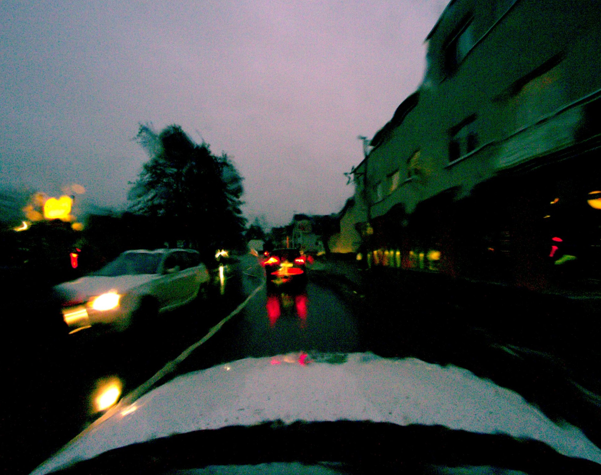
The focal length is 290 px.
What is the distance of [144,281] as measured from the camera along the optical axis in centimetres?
568

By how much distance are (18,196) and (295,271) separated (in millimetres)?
18475

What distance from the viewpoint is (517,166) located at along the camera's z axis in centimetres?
767

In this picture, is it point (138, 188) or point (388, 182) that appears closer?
point (388, 182)

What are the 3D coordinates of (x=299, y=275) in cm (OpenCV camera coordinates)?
(0, 166, 1271)

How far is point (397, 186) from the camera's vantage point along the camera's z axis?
1678 centimetres

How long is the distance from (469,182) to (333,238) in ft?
96.7

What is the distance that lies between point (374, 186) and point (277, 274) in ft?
38.2

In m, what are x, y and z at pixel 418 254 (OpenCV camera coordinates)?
(5.87, 0.83, 13.94)

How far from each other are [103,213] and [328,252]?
2955 cm

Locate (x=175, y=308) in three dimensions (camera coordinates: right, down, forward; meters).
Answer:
(-2.72, 1.56, 6.59)

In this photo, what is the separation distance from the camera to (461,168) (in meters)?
10.3

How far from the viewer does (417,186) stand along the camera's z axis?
13.7 metres

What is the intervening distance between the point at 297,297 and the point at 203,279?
5225 mm

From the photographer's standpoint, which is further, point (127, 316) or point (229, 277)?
point (229, 277)

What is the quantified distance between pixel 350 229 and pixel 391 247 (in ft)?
55.3

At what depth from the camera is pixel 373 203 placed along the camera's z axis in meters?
20.8

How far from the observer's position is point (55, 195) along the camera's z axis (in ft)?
76.9

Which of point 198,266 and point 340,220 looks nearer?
point 198,266

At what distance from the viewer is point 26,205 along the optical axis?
19.5 m

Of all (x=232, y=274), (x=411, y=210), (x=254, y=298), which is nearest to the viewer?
(x=254, y=298)

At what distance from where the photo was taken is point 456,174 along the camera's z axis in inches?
416

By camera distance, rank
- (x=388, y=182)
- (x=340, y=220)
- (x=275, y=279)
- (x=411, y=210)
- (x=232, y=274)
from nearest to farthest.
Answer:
1. (x=275, y=279)
2. (x=411, y=210)
3. (x=388, y=182)
4. (x=232, y=274)
5. (x=340, y=220)
